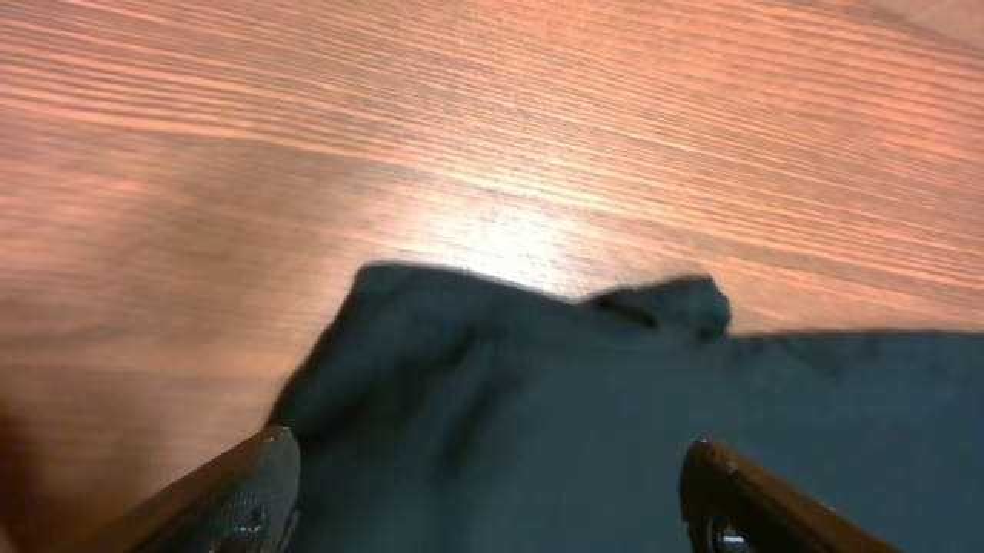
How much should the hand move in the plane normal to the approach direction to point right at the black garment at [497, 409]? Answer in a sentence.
To line the gripper up with the black garment at [497, 409] in its own frame, it should move 0.2 centimetres right and 8.5 centimetres down.
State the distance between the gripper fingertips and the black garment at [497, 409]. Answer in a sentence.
The separation between the fingertips and the black garment at [497, 409] measures 14.0 centimetres.
